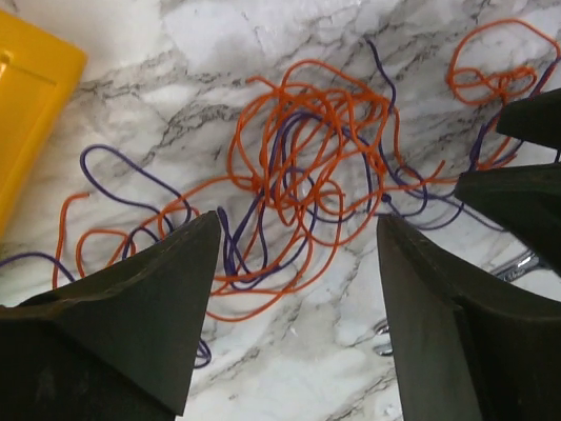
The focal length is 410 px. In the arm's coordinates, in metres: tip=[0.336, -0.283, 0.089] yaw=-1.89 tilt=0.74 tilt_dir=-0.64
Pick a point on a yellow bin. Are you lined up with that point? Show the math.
Yellow bin: at (28, 68)
Spot straight below the gripper: (270, 186)
Offset right in the picture ≈ -0.089 m
Offset up in the picture ≈ 0.056 m
Picture right, in the arm's axes = (cos(yaw), sin(yaw)) = (cos(-1.89), sin(-1.89)) = (-0.314, -0.949)
Picture up, in the arm's axes = (-sin(yaw), cos(yaw)) = (0.949, -0.314)
Move = offset right × picture right + offset up × picture up = -0.089 × (-0.314, -0.949) + 0.056 × (0.949, -0.314) = (0.081, 0.067) m
Target = tip + move = (0.336, -0.283) + (0.081, 0.067) = (0.417, -0.216) m
Length of the move = √(0.081² + 0.067²) = 0.105 m
Lined up (within 0.02 m)? 0.105 ≥ 0.02, so no
